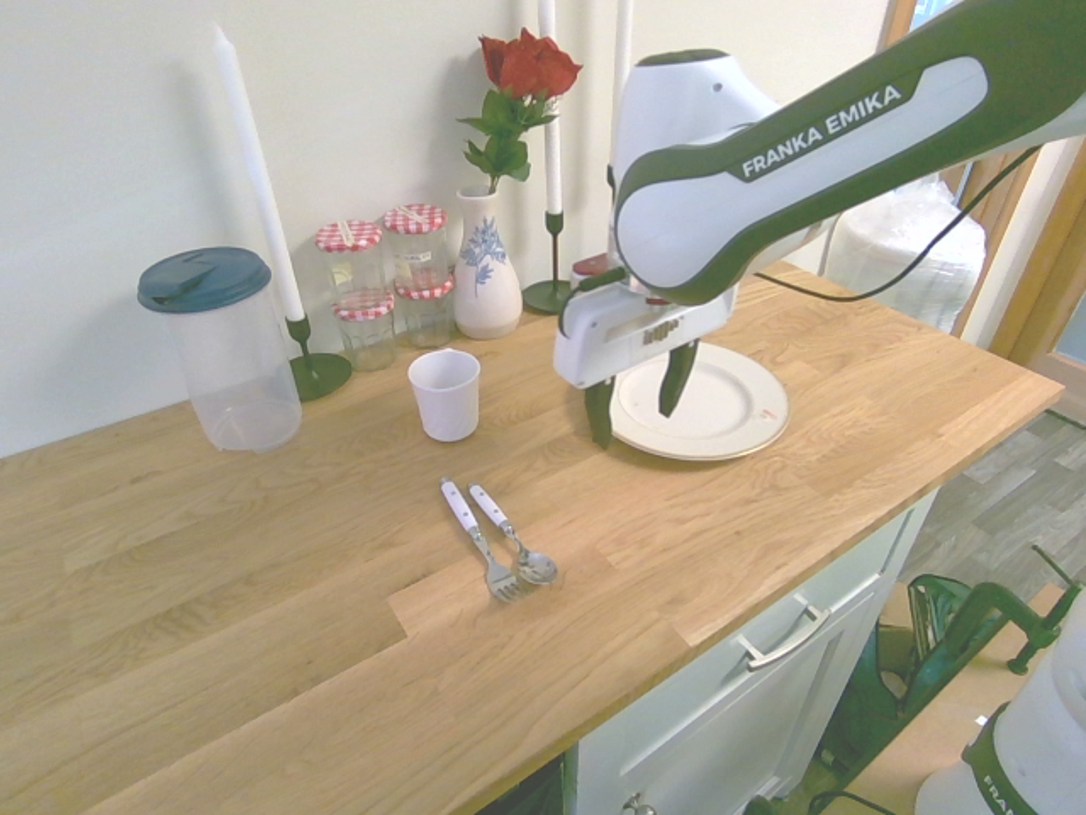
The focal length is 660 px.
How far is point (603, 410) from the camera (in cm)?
62.1
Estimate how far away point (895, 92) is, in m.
0.304
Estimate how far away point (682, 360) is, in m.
0.656
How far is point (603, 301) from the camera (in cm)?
54.4
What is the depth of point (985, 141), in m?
0.295
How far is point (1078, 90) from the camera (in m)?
0.272
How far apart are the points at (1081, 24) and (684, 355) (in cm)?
41.1
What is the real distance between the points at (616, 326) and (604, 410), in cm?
9.2
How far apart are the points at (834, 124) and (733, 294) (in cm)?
31.1
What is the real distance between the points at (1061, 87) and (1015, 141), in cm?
3.2
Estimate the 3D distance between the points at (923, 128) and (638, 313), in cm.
28.4
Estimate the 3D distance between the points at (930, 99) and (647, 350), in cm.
32.6
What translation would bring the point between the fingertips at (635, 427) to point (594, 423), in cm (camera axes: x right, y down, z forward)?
-4.5, -0.4, -3.6
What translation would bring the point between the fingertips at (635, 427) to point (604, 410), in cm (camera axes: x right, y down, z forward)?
-3.8, -1.8, -6.5
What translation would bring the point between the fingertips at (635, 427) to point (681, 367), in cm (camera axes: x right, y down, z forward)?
4.2, -6.0, -2.7
